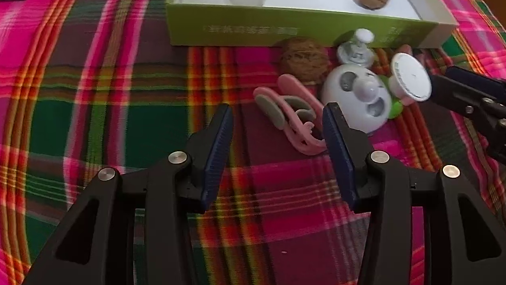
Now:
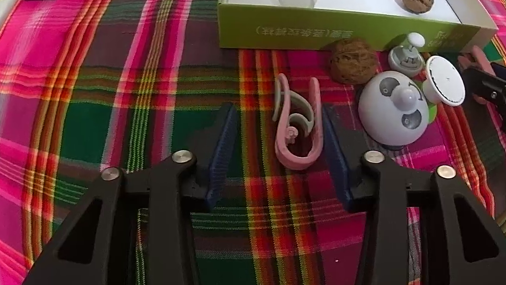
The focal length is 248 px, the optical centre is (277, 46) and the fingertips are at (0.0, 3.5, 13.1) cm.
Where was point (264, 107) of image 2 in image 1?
[211, 102]
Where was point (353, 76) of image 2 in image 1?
[304, 75]
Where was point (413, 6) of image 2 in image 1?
[368, 2]
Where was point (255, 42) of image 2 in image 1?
[205, 40]
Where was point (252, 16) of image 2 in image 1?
[199, 15]
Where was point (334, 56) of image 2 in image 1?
[286, 53]
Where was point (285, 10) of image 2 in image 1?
[230, 9]
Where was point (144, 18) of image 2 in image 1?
[104, 18]
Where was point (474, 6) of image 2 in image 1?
[434, 2]
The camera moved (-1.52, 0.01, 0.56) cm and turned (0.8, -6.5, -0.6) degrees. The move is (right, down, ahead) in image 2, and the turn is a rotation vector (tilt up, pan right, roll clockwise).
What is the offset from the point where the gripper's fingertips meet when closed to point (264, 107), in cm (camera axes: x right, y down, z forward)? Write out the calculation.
Match in image 1: (211, 102)
Lens distortion: too large to triangulate
Estimated depth ~ 13.1 cm
Right of the camera = (x - centre x) * depth / focal length = (264 - 277) * 13.1 / 248 = -0.7 cm
Down from the camera = (y - centre y) * depth / focal length = (107 - 46) * 13.1 / 248 = 3.2 cm
Offset = (right, down, depth) - fingertips = (-0.7, 3.2, 13.1) - (0.0, 3.5, 13.1) = (-0.7, -0.3, 0.0) cm
Would the fingertips close on that exact spot? yes
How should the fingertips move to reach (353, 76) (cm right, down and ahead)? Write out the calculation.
Match in image 1: (304, 75)
Lens distortion: too large to triangulate
Estimated depth ~ 13.6 cm
Right of the camera = (x - centre x) * depth / focal length = (353 - 277) * 13.6 / 248 = 4.2 cm
Down from the camera = (y - centre y) * depth / focal length = (76 - 46) * 13.6 / 248 = 1.6 cm
Offset = (right, down, depth) - fingertips = (4.2, 1.6, 13.6) - (0.0, 3.5, 13.1) = (4.2, -1.9, 0.5) cm
Would the fingertips close on that exact spot? maybe
